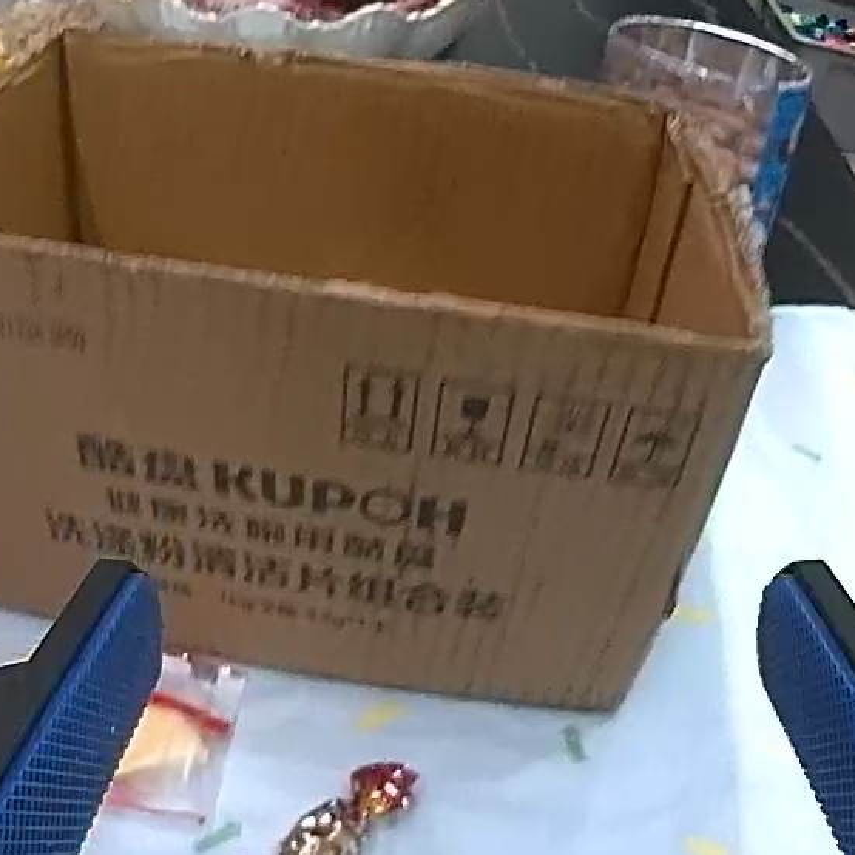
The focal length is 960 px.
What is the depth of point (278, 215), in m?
0.36
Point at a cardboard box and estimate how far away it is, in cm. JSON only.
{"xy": [398, 363], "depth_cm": 20.9}
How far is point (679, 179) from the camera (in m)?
0.31
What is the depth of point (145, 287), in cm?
20.3
